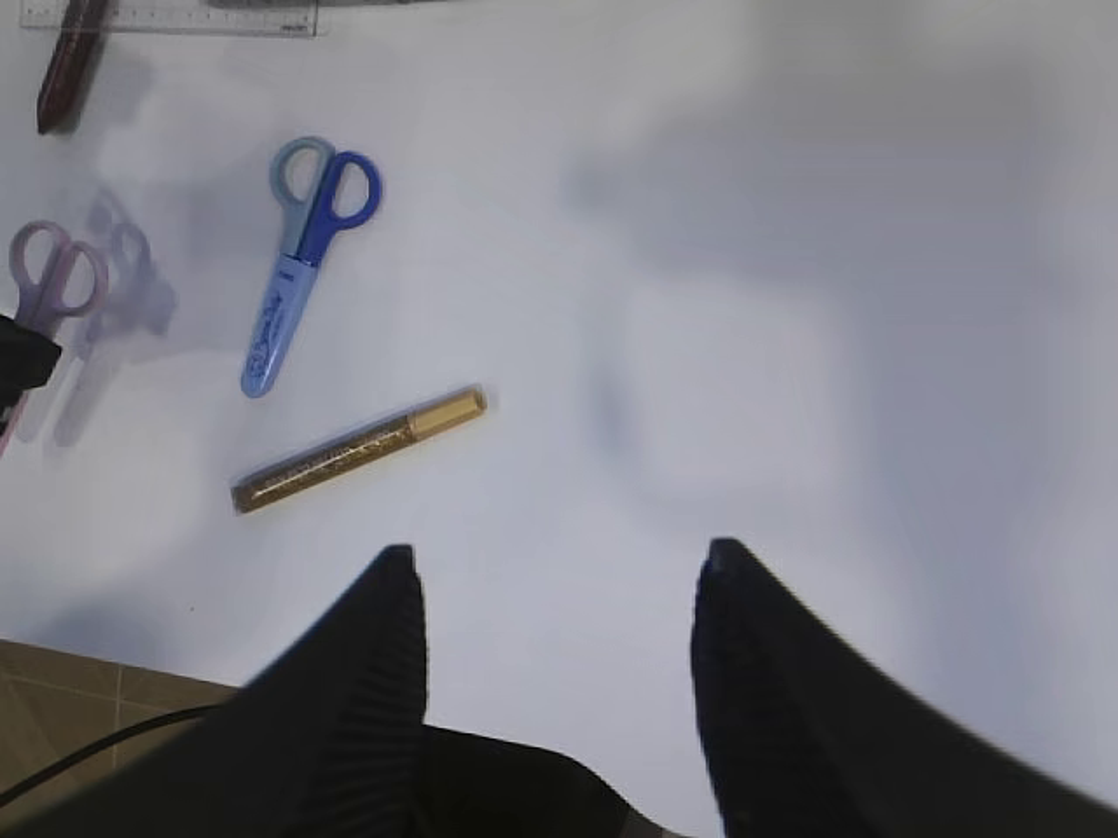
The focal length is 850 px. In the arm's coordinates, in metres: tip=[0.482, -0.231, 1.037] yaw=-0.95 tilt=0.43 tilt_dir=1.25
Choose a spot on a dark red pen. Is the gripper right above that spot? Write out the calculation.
Dark red pen: pixel (70, 53)
Where the gripper would land: (694, 397)
Gap right in the picture ≈ -0.302 m
Gap up in the picture ≈ 0.159 m
Picture right, in the arm's axes = (cos(yaw), sin(yaw)) = (cos(-0.95), sin(-0.95)) = (0.582, -0.813)
Picture up, in the arm's axes = (-sin(yaw), cos(yaw)) = (0.813, 0.582)
Move = gap right × picture right + gap up × picture up = -0.302 × (0.582, -0.813) + 0.159 × (0.813, 0.582) = (-0.046, 0.338) m
Goal = tip + move = (0.482, -0.231) + (-0.046, 0.338) = (0.436, 0.107) m
Length of the move = √((-0.046)² + 0.338²) = 0.341 m
Lined up (within 0.02 m)? 0.341 ≥ 0.02, so no
